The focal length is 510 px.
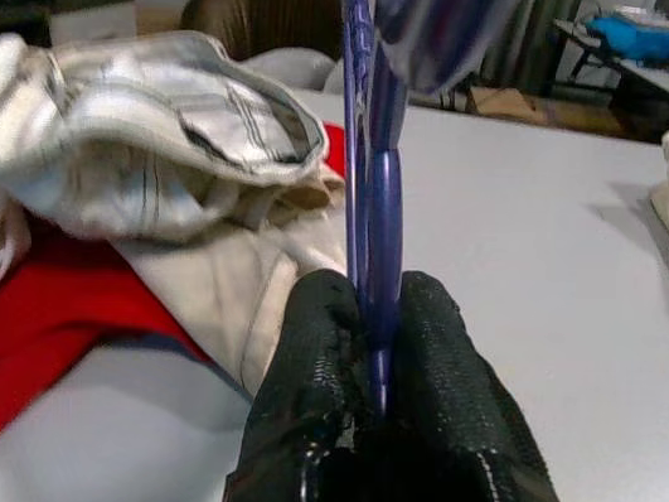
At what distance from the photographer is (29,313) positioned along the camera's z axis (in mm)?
238

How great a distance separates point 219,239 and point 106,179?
0.233 feet

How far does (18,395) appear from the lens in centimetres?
22.6

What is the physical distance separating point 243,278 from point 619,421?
20.8cm

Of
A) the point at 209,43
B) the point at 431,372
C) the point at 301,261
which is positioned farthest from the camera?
the point at 209,43

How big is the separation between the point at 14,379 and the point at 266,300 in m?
0.118

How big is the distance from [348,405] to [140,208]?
190 millimetres

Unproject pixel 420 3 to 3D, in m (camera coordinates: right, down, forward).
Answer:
(0.010, -0.029, 0.059)

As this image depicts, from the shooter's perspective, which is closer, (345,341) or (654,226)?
(345,341)

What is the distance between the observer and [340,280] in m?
0.084

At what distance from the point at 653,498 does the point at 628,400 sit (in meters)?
0.061

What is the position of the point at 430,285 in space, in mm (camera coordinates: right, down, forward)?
(16, 6, 84)

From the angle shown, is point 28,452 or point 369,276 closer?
point 369,276

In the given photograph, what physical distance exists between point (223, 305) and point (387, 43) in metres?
0.196

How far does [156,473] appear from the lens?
8.35 inches

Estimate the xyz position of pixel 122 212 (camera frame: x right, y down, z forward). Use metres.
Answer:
(-0.092, -0.017, 0.223)

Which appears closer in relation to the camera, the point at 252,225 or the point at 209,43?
the point at 252,225

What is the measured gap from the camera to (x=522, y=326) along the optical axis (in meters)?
0.324

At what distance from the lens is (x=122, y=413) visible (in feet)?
0.769

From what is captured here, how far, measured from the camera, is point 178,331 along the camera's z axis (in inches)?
9.76

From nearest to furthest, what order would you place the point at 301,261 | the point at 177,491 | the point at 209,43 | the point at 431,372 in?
1. the point at 431,372
2. the point at 177,491
3. the point at 301,261
4. the point at 209,43

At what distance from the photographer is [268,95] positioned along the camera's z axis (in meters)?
0.385

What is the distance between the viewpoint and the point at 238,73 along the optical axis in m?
0.400
